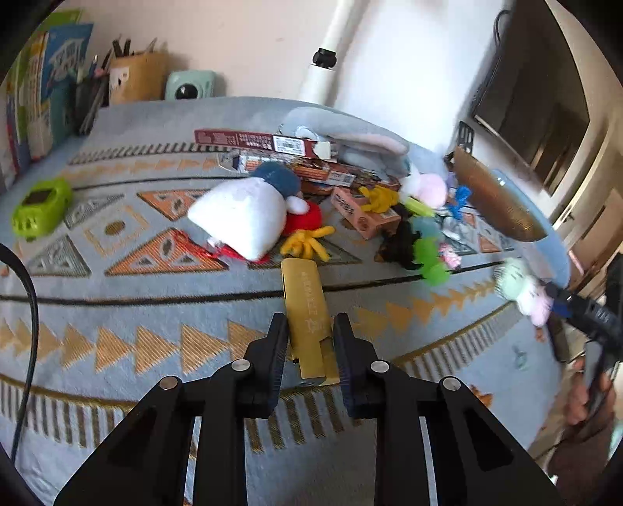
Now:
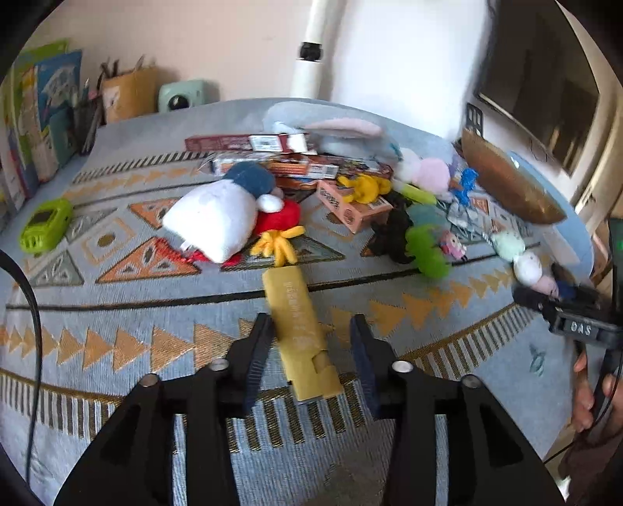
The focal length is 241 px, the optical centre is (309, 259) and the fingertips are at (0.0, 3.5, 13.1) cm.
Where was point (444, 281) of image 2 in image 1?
[444, 287]
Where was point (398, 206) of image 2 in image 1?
[402, 216]
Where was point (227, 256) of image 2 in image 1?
[261, 253]
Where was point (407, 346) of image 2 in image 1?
[417, 343]
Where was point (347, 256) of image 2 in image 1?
[363, 261]
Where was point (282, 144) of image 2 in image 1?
[305, 149]
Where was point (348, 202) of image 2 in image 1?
[365, 210]
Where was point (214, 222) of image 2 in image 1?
[248, 218]
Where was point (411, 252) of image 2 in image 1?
[419, 260]
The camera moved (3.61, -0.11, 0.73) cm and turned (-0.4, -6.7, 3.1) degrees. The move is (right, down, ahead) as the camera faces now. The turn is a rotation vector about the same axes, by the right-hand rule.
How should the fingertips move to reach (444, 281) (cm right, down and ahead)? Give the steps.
Same point in image 1: (444, 287)
Lens distortion: too large to triangulate
Depth: about 17.2 cm
Right of the camera: about 10.9 cm
Down from the camera: about 1.8 cm
From the fingertips = (right, down, depth) - fingertips = (10.9, 1.8, 17.2) - (0.0, 3.5, 13.1) = (10.9, -1.7, 4.1) cm
Between the fingers? no
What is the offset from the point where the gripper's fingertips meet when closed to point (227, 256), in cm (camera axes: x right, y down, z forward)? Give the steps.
Same point in image 1: (261, 253)
Lens distortion: small
Corrected for the turn = (261, 253) rotated by (0.4, 6.7, -3.1) degrees = (289, 253)
Parallax in x = 289 - 227 = 62 px
Pixels from centre = 289 - 309 = -20 px
Depth = (focal length * move right - pixels from centre * move ahead) / parallax = (241 * 3.61 - (-20) * 0.73) / 62 = (870.01 - (-14.6)) / 62 = 884.61 / 62 = 14.3 cm
Right of the camera: about -5.1 cm
Down from the camera: about -0.2 cm
From the fingertips = (right, down, depth) - fingertips = (-5.1, -0.2, 14.3) - (0.0, 3.5, 13.1) = (-5.1, -3.7, 1.2) cm
Between the fingers? no
